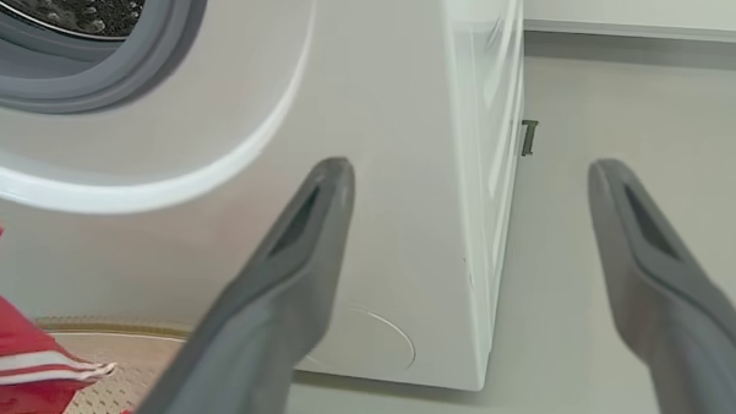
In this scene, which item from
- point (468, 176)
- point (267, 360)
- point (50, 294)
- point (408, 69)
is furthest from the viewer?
point (50, 294)

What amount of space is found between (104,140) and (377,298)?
0.216m

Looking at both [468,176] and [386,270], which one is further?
[386,270]

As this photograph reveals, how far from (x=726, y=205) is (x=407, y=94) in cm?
52.4

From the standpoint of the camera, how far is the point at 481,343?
0.482 meters

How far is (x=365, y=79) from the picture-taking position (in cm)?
31.1

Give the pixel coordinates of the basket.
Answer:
(167,344)

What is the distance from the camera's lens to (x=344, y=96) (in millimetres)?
323

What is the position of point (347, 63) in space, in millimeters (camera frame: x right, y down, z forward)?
(-11, -74, 307)

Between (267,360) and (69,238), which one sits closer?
(267,360)

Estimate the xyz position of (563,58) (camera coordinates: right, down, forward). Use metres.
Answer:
(0.310, -0.236, 0.921)

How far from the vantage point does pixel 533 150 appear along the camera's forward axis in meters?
0.772

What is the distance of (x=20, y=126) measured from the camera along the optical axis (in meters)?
0.445

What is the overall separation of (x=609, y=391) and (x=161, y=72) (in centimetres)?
44.1

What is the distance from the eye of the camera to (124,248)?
0.480 m

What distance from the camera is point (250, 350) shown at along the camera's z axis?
0.073 metres

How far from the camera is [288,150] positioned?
0.363m
